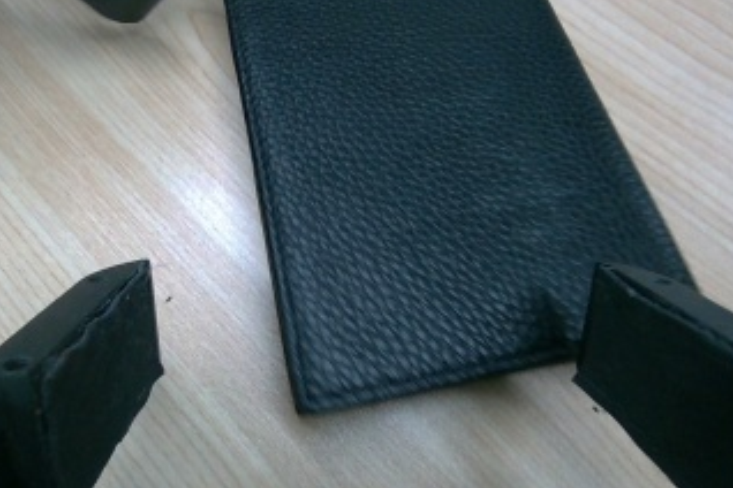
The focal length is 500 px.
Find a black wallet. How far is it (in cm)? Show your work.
Pixel: (452, 189)
Endpoints: (258, 195), (615, 134)
Span in the image = sqrt((615 - 258)^2 + (195 - 134)^2) = 362 px
True span ≈ 9.9 cm
Distance from the camera = focal length * true span / span in the image = 500 * 9.9 / 362 = 13.7 cm
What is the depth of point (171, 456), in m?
0.11
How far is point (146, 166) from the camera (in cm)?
13.4
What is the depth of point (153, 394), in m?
0.11
